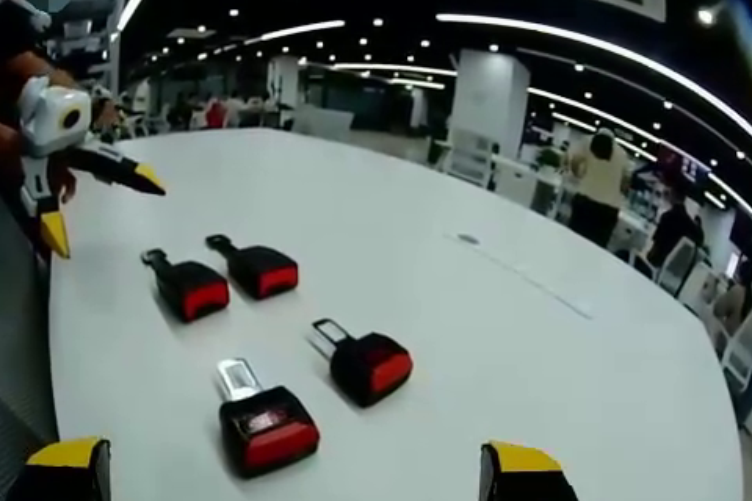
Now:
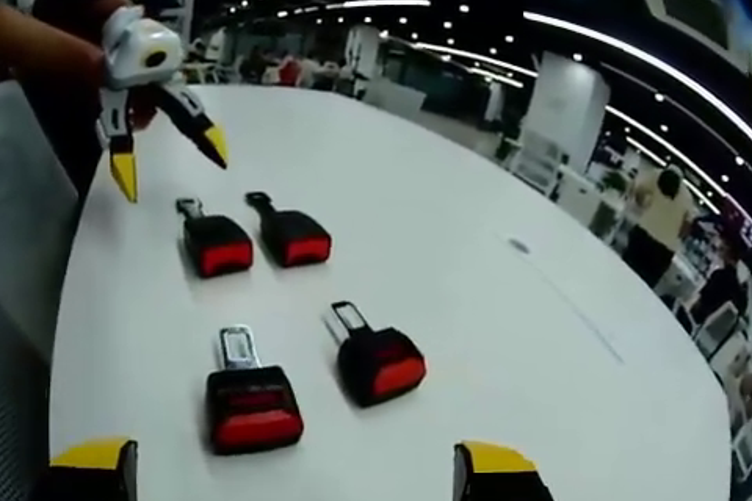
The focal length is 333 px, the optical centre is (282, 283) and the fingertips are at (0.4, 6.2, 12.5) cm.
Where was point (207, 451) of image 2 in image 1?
[235, 475]
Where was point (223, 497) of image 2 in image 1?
out of view
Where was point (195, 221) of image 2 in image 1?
[164, 271]
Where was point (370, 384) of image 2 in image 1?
[367, 385]
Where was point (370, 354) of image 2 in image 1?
[360, 360]
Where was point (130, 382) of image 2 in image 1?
[143, 429]
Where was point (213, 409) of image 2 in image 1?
[232, 436]
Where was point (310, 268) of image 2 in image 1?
[284, 295]
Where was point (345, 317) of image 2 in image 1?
[328, 332]
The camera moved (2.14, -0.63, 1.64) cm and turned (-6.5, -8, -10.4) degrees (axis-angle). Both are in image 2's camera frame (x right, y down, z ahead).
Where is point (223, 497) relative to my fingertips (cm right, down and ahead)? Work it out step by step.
In image 1: out of view, so can't triangulate
Estimated depth: about 15.0 cm
Right of the camera: about -3.2 cm
Down from the camera: about 11.4 cm
Offset = (right, down, depth) - fingertips = (-3.2, 11.4, 15.0) - (0.4, 6.2, 12.5) = (-3.6, 5.2, 2.5) cm
Would the fingertips close on that exact spot? no
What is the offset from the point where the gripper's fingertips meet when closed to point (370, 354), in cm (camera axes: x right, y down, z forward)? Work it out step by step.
In image 1: (360, 360)
Lens distortion: small
Corrected for the turn = (360, 360) rotated by (6.5, 8, 10.4) degrees = (396, 341)
Disparity in x = 396 - 370 = 26 px
Pixels from centre = 396 - 282 = 114 px
Depth = (focal length * move right - pixels from centre * move ahead) / disparity = (333 * 2.14 - 114 * 1.64) / 26 = (712.62 - 186.96) / 26 = 525.66 / 26 = 20.2 cm
Right of the camera: about 5.6 cm
Down from the camera: about 4.5 cm
Offset = (right, down, depth) - fingertips = (5.6, 4.5, 20.2) - (0.4, 6.2, 12.5) = (5.2, -1.7, 7.7) cm
Would the fingertips close on that exact spot? no
